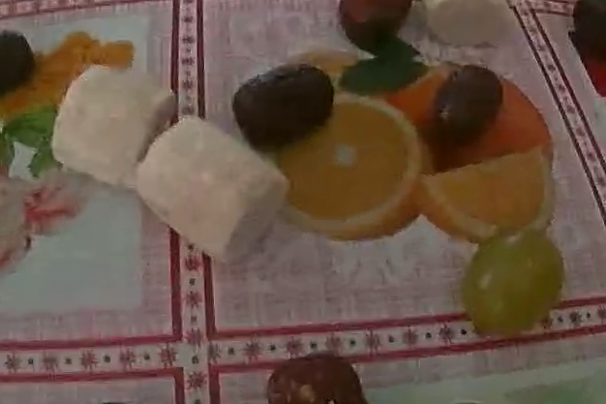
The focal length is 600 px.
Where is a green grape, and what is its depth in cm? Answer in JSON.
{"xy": [514, 280], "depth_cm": 12.6}
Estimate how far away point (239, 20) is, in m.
0.18
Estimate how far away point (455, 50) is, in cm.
17.9
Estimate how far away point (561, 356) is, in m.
0.14
